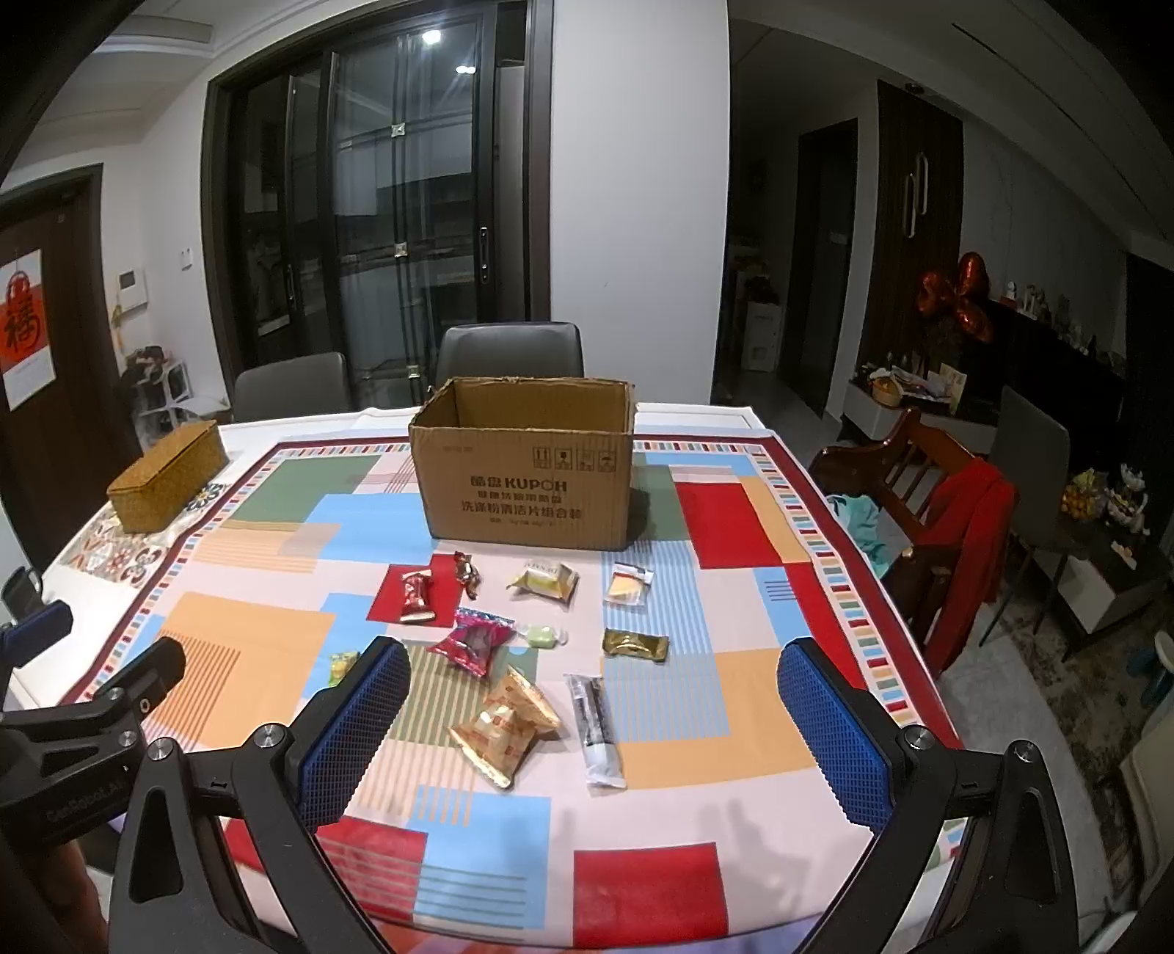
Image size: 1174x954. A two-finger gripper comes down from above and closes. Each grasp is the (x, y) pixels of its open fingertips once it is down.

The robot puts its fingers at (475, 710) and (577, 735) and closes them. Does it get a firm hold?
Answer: Yes

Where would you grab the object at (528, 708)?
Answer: [[479, 705], [539, 759]]

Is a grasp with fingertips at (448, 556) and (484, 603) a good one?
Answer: No

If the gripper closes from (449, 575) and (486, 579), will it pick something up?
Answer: Yes

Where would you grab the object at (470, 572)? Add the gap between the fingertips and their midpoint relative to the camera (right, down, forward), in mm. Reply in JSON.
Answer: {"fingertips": [[444, 565], [489, 584]], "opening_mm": 63, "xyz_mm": [-136, 74, 467]}

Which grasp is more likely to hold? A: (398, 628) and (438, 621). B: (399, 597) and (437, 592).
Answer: B

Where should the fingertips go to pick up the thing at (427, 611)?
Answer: [[398, 600], [440, 594]]

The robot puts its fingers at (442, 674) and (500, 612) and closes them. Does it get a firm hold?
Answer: Yes

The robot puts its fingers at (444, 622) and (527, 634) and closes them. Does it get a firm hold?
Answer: Yes

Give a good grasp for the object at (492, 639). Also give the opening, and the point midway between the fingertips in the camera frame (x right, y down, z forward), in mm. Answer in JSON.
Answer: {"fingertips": [[437, 638], [517, 655]], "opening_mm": 79, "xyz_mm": [-106, 127, 384]}

